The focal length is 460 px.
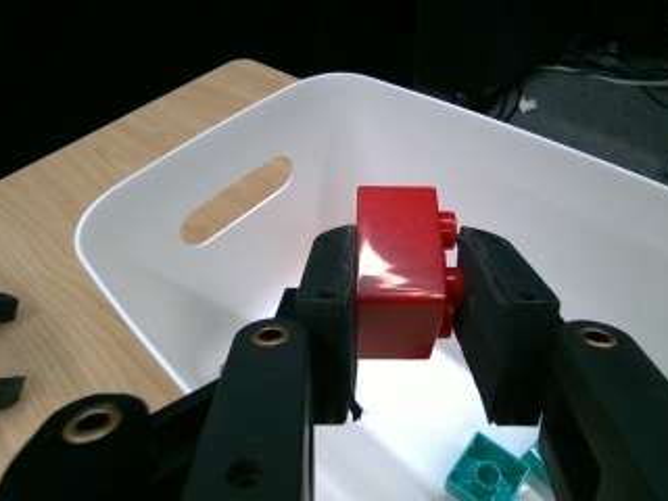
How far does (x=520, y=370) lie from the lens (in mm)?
75

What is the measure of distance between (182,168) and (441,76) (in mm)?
1345

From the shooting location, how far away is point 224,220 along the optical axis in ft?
1.394

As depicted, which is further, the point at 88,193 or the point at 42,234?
the point at 88,193

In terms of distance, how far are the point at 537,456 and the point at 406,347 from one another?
7.02 inches

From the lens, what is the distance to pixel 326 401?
8.1 cm

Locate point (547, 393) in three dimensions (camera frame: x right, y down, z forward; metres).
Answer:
(0.036, 0.024, 0.074)

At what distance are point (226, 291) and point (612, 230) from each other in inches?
8.95

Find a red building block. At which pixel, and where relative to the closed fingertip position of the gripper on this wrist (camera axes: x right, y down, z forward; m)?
(399, 272), offset (-0.004, -0.002, -0.015)

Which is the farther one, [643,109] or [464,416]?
[643,109]

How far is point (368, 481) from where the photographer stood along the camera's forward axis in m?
0.254

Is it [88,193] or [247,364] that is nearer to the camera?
[247,364]

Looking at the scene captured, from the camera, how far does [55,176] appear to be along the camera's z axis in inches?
19.94

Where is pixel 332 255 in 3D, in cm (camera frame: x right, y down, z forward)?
(0.0, 0.1, 9.2)

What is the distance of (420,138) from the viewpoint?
0.260 meters

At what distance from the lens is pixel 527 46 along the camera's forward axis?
1.593 meters

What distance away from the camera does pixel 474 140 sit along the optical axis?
234 millimetres
